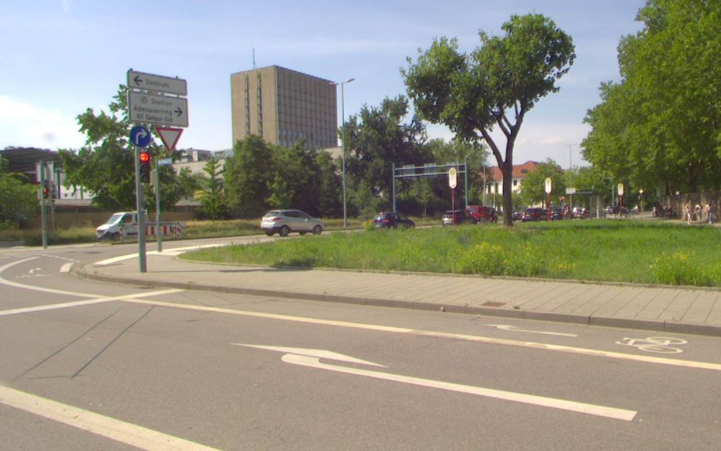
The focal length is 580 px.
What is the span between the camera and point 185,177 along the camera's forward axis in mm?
64339

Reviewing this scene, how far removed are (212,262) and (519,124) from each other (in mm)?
17499

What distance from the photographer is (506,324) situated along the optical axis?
8399 mm

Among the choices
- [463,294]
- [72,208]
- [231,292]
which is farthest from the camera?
[72,208]

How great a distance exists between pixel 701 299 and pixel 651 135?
36428 mm

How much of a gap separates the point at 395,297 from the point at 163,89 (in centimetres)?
973

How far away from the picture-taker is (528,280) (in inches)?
458

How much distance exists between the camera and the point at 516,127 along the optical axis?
28629 millimetres

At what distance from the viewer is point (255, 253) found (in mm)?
18815

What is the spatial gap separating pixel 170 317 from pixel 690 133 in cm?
4187

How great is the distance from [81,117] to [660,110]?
51547 mm

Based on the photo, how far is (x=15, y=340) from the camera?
7.91 m

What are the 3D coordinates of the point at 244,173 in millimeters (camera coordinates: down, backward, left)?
(-6201, -73422, 14211)

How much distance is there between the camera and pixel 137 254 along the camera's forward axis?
2237 cm

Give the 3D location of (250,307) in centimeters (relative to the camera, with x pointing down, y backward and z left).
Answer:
(140, -1057, 194)

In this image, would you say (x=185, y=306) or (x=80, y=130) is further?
(x=80, y=130)

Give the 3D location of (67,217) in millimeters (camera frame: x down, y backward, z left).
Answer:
(-896, -65199, 31367)

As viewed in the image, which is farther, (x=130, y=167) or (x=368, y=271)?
(x=130, y=167)

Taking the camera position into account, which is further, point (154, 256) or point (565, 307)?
point (154, 256)

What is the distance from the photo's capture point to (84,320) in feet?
30.7

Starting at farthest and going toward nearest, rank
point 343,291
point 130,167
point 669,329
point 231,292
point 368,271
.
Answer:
1. point 130,167
2. point 368,271
3. point 231,292
4. point 343,291
5. point 669,329

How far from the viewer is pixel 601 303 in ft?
29.6

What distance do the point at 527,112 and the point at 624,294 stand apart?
20.4m
